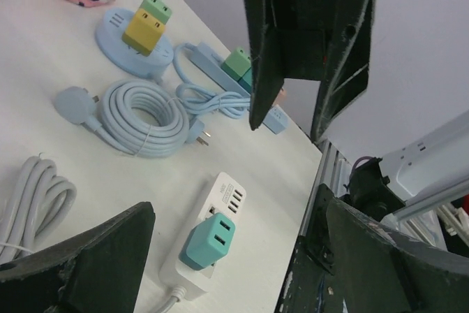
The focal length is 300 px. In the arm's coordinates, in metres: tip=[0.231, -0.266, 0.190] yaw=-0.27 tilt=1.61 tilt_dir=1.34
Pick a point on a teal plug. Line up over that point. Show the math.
Teal plug: pixel (205, 249)
Spot straight below the gripper: (111, 306)
Offset right in the image ≈ 0.050 m
Offset up in the image ≈ 0.041 m
Image right, in the arm's axes = (cos(yaw), sin(yaw)) = (cos(-0.27), sin(-0.27)) = (0.964, -0.267)
Image up, in the arm's axes = (-sin(yaw), cos(yaw)) = (0.267, 0.964)
Move = offset right × image right + offset up × image up = 0.050 × (0.964, -0.267) + 0.041 × (0.267, 0.964) = (0.059, 0.026) m
New position = tip + move = (0.231, -0.266) + (0.059, 0.026) = (0.290, -0.240) m
Length of the move = √(0.059² + 0.026²) = 0.064 m
Lined up to begin with (within 0.02 m)? 0.064 ≥ 0.02, so no
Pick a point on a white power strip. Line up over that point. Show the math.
White power strip: pixel (221, 199)
Spot straight below the gripper: (111, 306)
Offset right in the image ≈ 0.088 m
Offset up in the image ≈ 0.136 m
Image right, in the arm's axes = (cos(yaw), sin(yaw)) = (cos(-0.27), sin(-0.27)) = (0.964, -0.267)
Image up, in the arm's axes = (-sin(yaw), cos(yaw)) = (0.267, 0.964)
Move = offset right × image right + offset up × image up = 0.088 × (0.964, -0.267) + 0.136 × (0.267, 0.964) = (0.121, 0.108) m
New position = tip + move = (0.231, -0.266) + (0.121, 0.108) = (0.352, -0.158) m
Length of the move = √(0.121² + 0.108²) = 0.162 m
Lined up to begin with (within 0.02 m)? 0.162 ≥ 0.02, so no
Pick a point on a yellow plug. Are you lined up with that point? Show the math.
Yellow plug: pixel (146, 29)
Spot straight below the gripper: (111, 306)
Offset right in the image ≈ -0.072 m, after correcting for the viewing angle (in raw pixels, the point is right of the landing spot)
Offset up in the image ≈ 0.313 m
Image right, in the arm's axes = (cos(yaw), sin(yaw)) = (cos(-0.27), sin(-0.27)) = (0.964, -0.267)
Image up, in the arm's axes = (-sin(yaw), cos(yaw)) = (0.267, 0.964)
Move = offset right × image right + offset up × image up = -0.072 × (0.964, -0.267) + 0.313 × (0.267, 0.964) = (0.014, 0.321) m
New position = tip + move = (0.231, -0.266) + (0.014, 0.321) = (0.245, 0.055) m
Length of the move = √(0.014² + 0.321²) = 0.321 m
Lined up (within 0.02 m)? 0.321 ≥ 0.02, so no
